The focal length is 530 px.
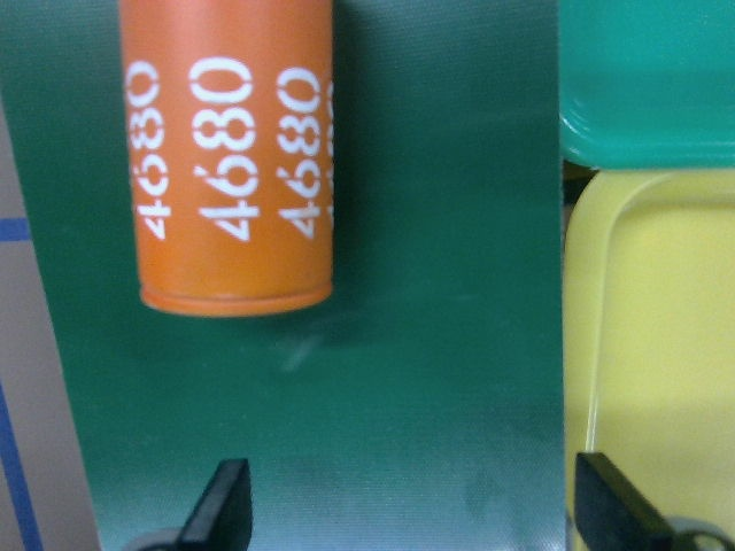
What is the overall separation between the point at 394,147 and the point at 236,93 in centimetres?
4.8

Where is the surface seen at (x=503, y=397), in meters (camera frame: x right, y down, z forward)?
(0.038, 0.035, 0.154)

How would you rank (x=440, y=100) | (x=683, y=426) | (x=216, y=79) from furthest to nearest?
(x=683, y=426) > (x=440, y=100) > (x=216, y=79)

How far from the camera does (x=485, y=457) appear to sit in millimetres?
158

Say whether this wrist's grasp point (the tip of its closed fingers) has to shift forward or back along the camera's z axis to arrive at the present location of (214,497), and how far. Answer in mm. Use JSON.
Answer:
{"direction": "back", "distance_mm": 36}

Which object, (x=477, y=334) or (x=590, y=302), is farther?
(x=590, y=302)

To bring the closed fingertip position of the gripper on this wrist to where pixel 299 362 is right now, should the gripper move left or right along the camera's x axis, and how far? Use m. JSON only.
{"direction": "left", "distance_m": 0.032}

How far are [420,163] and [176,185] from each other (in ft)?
0.206

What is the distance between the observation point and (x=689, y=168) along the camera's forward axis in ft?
0.565

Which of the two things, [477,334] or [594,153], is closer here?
[477,334]

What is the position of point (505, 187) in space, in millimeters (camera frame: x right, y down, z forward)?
(36, -23, 141)

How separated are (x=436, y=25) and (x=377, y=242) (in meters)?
0.057

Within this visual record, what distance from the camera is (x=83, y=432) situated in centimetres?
16.5

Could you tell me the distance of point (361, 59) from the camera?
137mm

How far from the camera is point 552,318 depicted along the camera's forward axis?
14.7cm

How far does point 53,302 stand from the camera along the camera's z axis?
0.513 feet

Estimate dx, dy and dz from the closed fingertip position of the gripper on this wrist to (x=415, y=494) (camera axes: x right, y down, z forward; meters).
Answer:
(0.002, 0.009, 0.002)

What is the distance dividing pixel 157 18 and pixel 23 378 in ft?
0.690

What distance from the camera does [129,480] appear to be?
0.552 feet

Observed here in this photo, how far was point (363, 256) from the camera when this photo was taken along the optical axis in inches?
5.82

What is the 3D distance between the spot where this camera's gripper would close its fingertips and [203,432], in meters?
0.063

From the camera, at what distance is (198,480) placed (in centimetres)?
16.7

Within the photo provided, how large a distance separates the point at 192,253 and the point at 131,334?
61 millimetres

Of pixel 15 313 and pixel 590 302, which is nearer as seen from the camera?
pixel 590 302

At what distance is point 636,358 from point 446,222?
0.125m

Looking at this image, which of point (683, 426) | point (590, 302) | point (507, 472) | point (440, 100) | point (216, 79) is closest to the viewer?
point (216, 79)

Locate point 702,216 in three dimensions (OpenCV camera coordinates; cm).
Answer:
(12.7, -2.3, 20.3)
